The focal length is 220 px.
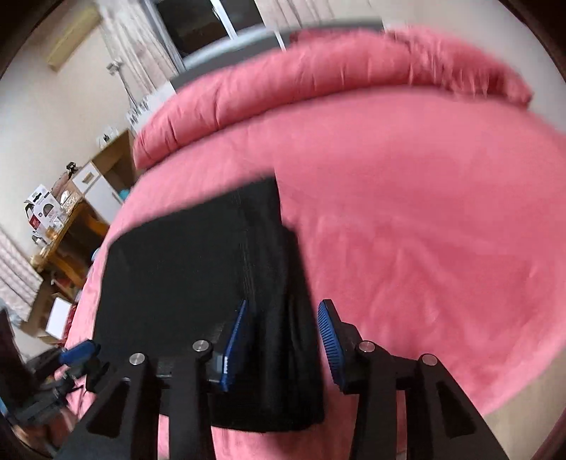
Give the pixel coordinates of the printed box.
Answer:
[41, 209]

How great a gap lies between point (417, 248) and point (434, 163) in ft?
0.543

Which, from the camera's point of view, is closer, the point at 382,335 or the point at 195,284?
the point at 382,335

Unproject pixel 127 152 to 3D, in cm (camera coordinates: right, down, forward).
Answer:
(-166.2, -99.8, 173.6)

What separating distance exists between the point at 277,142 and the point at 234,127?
0.962ft

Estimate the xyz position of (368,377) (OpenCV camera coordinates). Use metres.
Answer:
(0.028, 0.043, 0.057)

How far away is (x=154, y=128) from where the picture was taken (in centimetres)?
59.9

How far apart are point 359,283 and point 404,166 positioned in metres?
0.195

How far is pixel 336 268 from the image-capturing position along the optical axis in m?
0.208

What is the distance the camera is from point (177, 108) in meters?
0.573

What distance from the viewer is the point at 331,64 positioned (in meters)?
0.460

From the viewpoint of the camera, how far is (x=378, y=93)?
1.585 ft

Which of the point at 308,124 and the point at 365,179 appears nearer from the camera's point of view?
the point at 365,179

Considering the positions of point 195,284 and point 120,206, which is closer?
point 195,284

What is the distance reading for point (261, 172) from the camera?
35.4 centimetres

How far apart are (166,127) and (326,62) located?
56.4 cm

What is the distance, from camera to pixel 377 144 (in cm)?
31.1

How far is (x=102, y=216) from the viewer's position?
122.1 centimetres
